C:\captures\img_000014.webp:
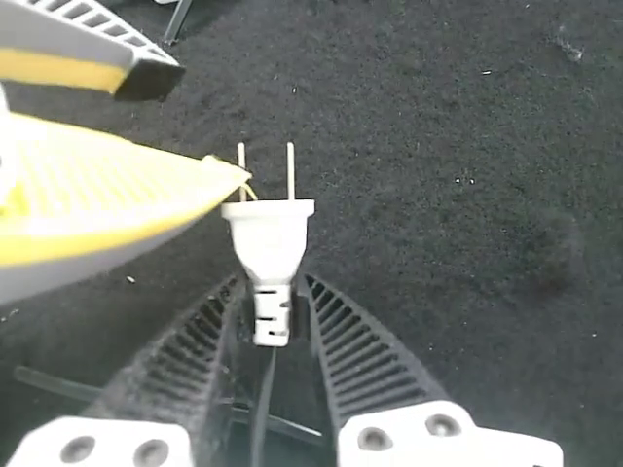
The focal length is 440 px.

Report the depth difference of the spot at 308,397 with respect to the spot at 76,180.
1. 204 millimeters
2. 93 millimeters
2.
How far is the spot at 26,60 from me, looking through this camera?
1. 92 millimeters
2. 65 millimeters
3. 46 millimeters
1.
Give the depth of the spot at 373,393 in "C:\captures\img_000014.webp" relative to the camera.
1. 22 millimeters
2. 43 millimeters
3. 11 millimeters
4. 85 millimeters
4.
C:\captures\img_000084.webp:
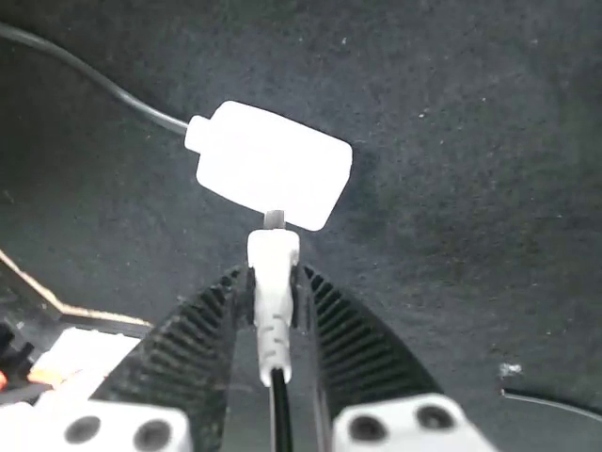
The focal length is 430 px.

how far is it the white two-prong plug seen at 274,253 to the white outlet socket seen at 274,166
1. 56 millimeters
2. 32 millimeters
2.
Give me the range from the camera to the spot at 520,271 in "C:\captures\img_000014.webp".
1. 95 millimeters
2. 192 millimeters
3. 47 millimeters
2.
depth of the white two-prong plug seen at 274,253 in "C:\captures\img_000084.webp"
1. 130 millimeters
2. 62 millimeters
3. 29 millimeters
1.
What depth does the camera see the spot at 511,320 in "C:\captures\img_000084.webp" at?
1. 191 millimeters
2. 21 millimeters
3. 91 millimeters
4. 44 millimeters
1.
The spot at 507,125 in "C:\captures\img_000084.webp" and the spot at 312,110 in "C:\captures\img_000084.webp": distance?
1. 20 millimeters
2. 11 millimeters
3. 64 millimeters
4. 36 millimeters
3.
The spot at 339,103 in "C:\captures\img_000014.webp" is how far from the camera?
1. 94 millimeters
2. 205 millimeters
2.
